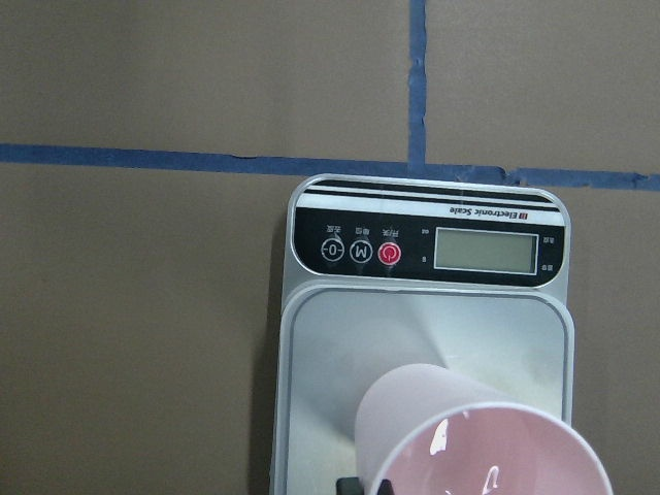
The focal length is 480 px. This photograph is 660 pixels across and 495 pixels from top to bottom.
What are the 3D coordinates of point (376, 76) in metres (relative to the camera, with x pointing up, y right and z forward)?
(0.096, 0.026, 0.265)

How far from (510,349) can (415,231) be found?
0.07 m

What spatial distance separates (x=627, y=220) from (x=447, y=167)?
0.356 feet

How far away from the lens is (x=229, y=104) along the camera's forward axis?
0.26 m

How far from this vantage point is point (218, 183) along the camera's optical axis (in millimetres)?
260

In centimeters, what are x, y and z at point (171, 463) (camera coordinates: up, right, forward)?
(-11.5, -8.5, 25.8)

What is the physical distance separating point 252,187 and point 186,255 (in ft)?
0.17

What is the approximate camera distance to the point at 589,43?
0.27m

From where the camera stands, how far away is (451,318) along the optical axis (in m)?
0.23

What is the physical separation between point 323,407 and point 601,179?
20.0 cm

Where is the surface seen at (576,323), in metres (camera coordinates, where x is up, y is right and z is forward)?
(-0.041, 0.139, 0.270)

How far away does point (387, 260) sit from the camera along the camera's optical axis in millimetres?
246

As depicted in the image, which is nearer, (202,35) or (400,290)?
(400,290)

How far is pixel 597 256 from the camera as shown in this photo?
0.892 ft

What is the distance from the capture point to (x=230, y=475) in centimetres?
25.9

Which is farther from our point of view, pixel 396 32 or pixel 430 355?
pixel 396 32

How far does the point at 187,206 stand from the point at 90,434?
132mm

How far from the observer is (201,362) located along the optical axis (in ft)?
0.85

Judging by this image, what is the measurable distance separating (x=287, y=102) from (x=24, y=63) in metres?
0.14

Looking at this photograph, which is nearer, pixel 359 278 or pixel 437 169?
pixel 359 278

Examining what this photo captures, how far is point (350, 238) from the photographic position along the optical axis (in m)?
0.24
